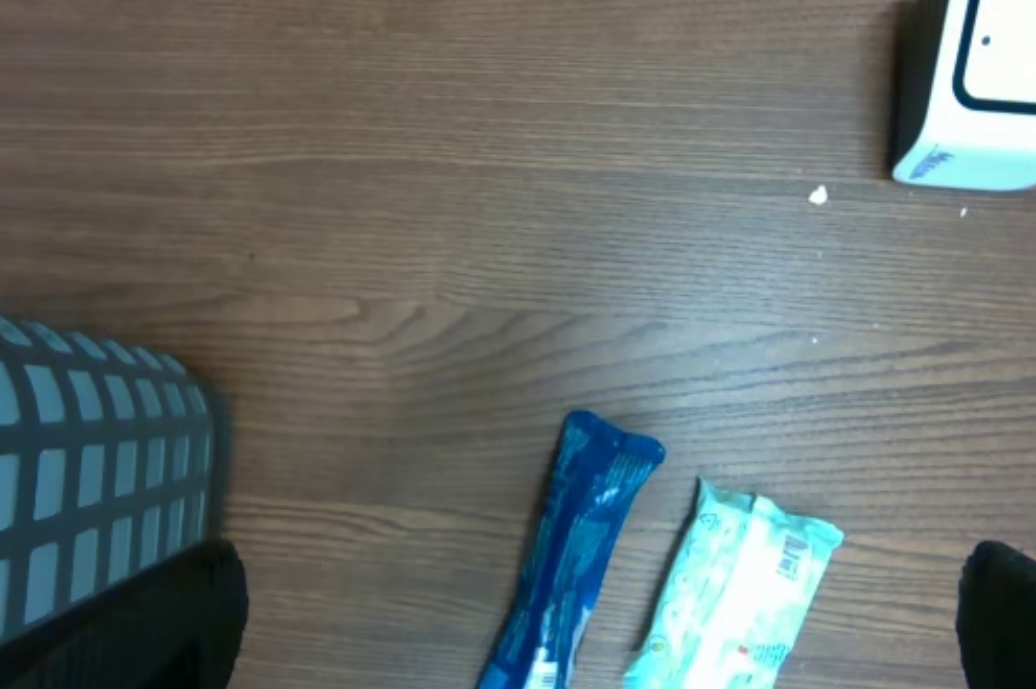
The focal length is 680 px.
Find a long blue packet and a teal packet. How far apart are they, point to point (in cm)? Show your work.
Long blue packet: at (610, 460), depth ≈ 37.6 cm
Teal packet: at (752, 556), depth ≈ 37.3 cm
Difference in the image plane ≈ 9.4 cm
Depth difference = 37.6 − 37.3 = 0.3 cm
Straight-line distance = √(difference in the image plane² + depth difference²) = √(9.4² + 0.3²) = 9.4 cm
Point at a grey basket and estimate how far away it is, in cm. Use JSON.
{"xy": [72, 422], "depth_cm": 25.3}
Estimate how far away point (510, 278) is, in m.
0.417
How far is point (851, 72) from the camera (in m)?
0.421
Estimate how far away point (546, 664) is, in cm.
36.7
